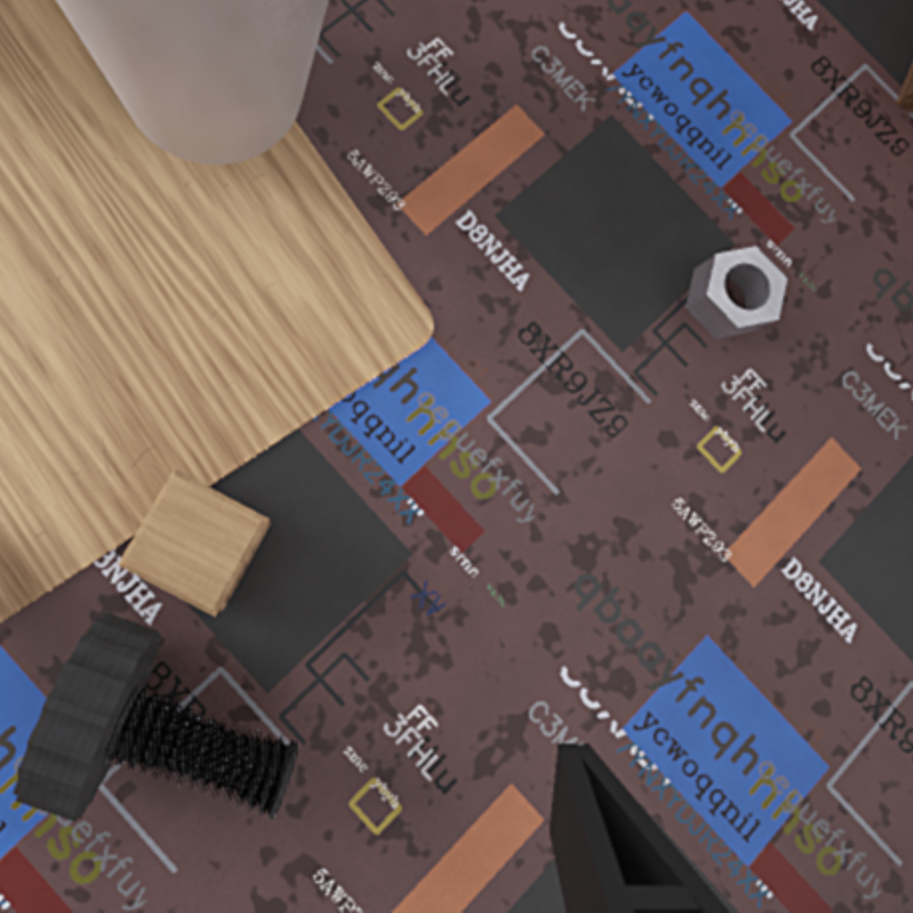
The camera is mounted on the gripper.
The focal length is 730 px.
<question>In the direction the gripper is pointing, how far off is the block located at 194,542?</question>
<answer>9.0 cm</answer>
<question>In the direction the gripper is pointing, how far off is the cup?</question>
<answer>11.4 cm</answer>
<question>In the direction the gripper is pointing, how far off is the bolt located at 136,732?</question>
<answer>6.4 cm</answer>
